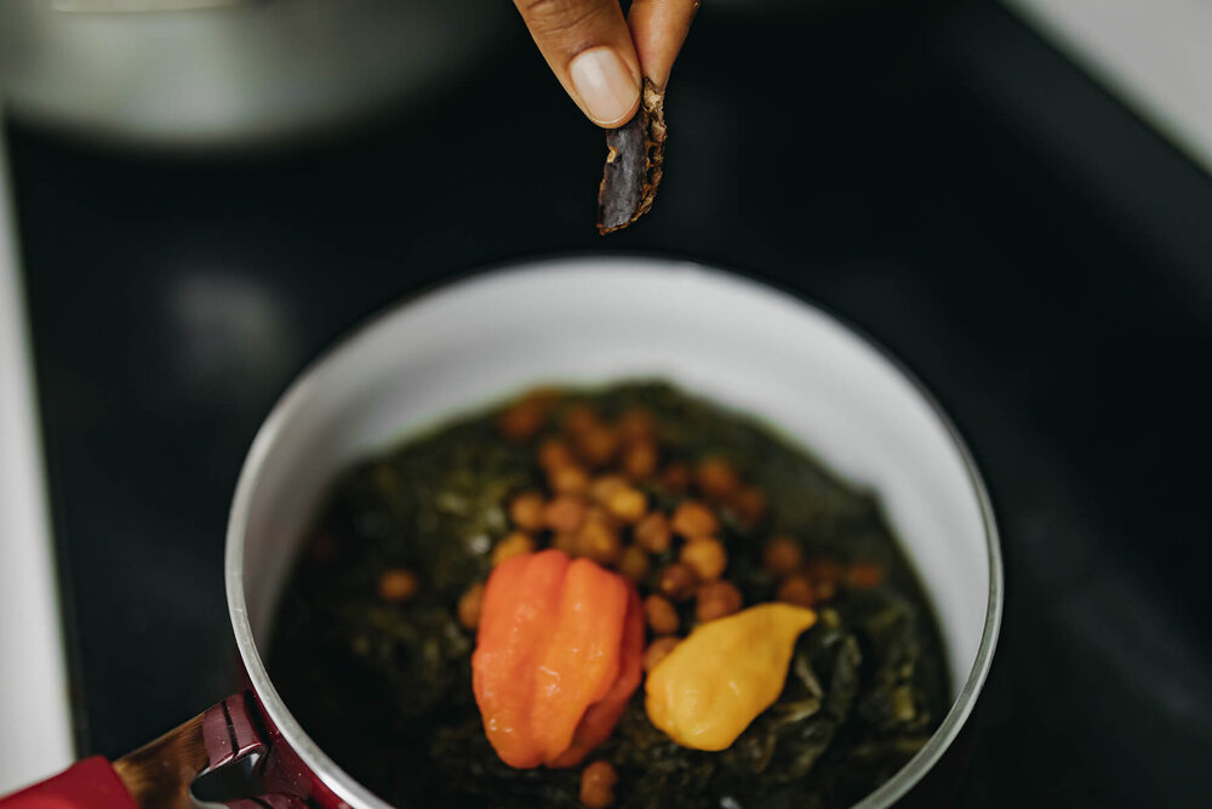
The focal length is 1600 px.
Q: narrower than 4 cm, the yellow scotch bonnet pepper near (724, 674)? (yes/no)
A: Yes.
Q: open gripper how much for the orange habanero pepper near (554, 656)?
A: Around 4 cm.
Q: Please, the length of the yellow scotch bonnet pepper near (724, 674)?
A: Around 4 cm.
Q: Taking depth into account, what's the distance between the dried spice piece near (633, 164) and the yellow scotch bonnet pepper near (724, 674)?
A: Around 11 cm.
